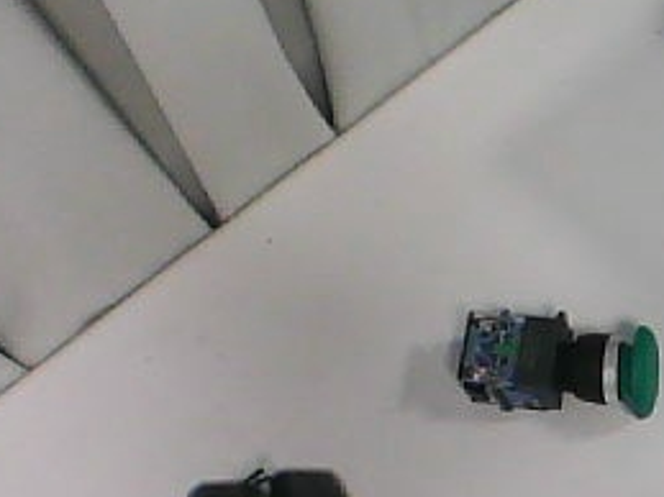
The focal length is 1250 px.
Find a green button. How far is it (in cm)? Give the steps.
Location: (637, 357)
Opposite edges: (638, 329), (638, 416)
Apparent span = 416 - 329 = 87 px
Actual span: about 3.5 cm
Depth = focal length * actual span / apparent span = 1250 * 3.5 / 87 = 50.3 cm
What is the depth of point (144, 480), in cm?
58.0
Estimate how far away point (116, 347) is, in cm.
61.7
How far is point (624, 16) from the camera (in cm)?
62.1
